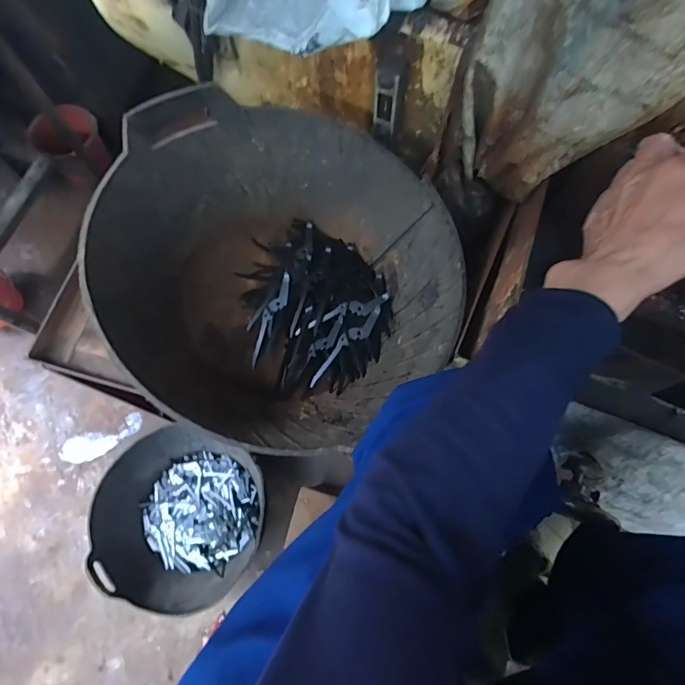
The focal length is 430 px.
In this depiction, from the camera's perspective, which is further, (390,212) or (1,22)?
(1,22)

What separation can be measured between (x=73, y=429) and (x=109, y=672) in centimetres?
65.7

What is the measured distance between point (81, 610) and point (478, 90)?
4.815 ft

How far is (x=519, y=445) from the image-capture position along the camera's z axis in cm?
26.2

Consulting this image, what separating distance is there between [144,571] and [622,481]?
106.8 centimetres

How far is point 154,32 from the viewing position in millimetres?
631

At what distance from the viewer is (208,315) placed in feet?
2.164

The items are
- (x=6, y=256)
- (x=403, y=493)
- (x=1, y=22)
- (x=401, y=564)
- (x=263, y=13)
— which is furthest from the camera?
(x=6, y=256)

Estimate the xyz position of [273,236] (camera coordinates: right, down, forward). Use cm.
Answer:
(-11.3, -17.4, 71.3)

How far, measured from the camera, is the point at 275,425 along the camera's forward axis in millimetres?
527

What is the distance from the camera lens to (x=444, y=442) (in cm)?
24.9

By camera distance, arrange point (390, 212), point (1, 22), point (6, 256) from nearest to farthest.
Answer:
point (390, 212) < point (1, 22) < point (6, 256)

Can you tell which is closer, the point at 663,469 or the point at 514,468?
the point at 514,468

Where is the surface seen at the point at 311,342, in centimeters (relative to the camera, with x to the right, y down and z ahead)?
(-4.8, -0.1, 66.2)

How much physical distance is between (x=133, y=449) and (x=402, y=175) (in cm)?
96.1

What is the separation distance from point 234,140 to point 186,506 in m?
0.961

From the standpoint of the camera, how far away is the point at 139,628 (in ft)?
3.779

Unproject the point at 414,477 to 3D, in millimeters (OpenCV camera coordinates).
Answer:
(40, 74, 238)

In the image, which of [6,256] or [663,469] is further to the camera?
[6,256]

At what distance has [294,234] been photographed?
702 mm

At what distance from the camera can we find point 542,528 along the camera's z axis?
72.4 cm

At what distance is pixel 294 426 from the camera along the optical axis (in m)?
0.537

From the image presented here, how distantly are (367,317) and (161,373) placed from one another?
292 mm
